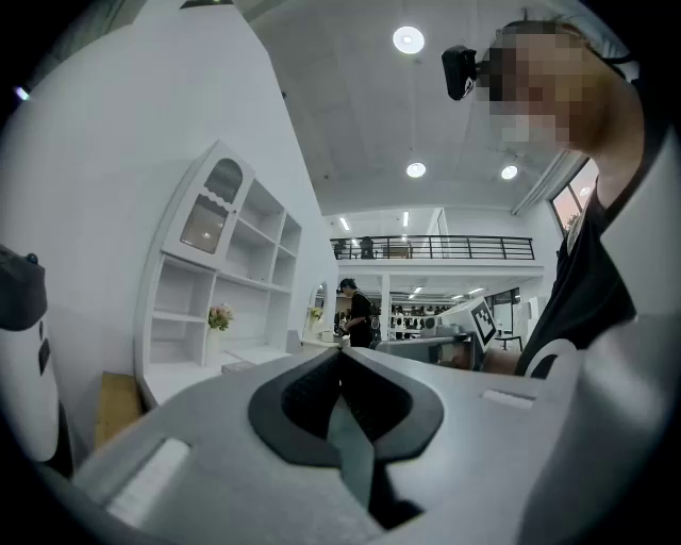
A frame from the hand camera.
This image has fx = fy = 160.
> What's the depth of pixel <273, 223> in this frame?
Pixel <273, 223> has a depth from the camera of 1.23 meters.
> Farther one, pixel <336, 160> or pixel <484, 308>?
Of pixel <336, 160> and pixel <484, 308>, the one sitting further away is pixel <336, 160>.
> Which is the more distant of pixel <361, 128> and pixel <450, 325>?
Of pixel <361, 128> and pixel <450, 325>, the more remote from the camera is pixel <361, 128>.
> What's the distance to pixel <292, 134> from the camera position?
The distance between the lens and pixel <292, 134> is 1.68 meters.
